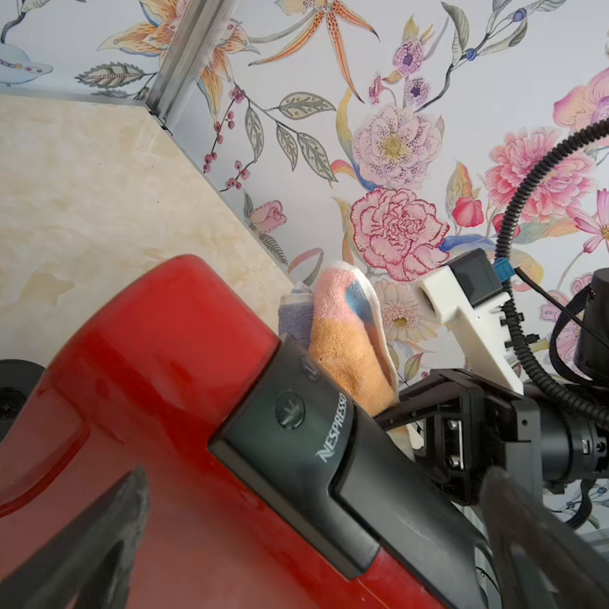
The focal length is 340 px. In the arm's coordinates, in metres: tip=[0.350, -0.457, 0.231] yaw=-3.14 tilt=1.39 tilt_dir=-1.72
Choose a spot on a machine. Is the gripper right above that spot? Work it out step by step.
Machine: at (161, 378)
Spot straight below the gripper: (227, 537)
Error right in the picture ≈ -0.044 m
Error up in the picture ≈ 0.032 m
Picture right, in the arm's axes = (cos(yaw), sin(yaw)) = (cos(-3.14), sin(-3.14)) = (-1.000, -0.002)
Picture up, in the arm's axes = (-sin(yaw), cos(yaw)) = (0.002, -1.000)
Move = error right × picture right + error up × picture up = -0.044 × (-1.000, -0.002) + 0.032 × (0.002, -1.000) = (0.044, -0.032) m
New position = tip + move = (0.350, -0.457) + (0.044, -0.032) = (0.394, -0.489) m
Distance to move = √(0.044² + (-0.032)²) = 0.054 m
Lined up (within 0.02 m)? 0.054 ≥ 0.02, so no
